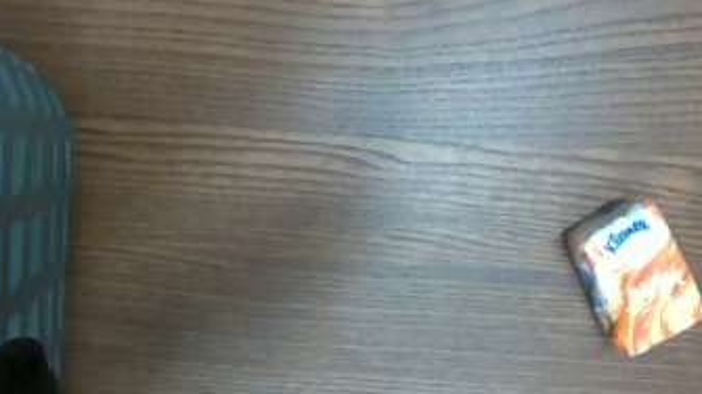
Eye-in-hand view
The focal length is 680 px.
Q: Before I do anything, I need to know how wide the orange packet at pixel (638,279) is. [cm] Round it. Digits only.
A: 6
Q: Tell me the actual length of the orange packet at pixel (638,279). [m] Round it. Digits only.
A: 0.08
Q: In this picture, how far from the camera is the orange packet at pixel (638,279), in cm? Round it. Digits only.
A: 37
